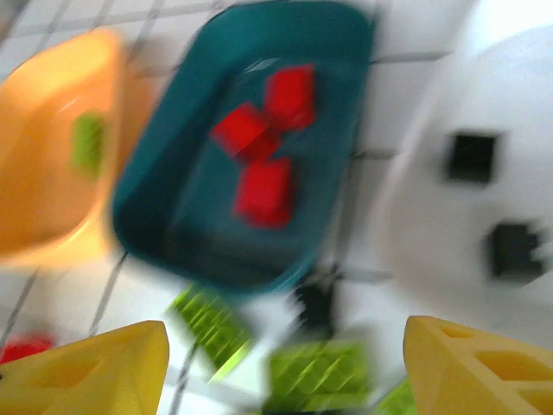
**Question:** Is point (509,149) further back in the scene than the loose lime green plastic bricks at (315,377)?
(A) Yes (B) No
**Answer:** (A)

